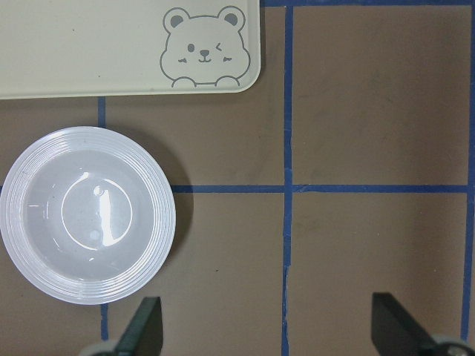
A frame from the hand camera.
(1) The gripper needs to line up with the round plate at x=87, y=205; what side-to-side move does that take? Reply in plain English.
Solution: Estimate: 8.3 inches to the left.
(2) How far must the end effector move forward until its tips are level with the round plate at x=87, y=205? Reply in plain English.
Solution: The round plate at x=87, y=205 is 11.4 inches ahead.
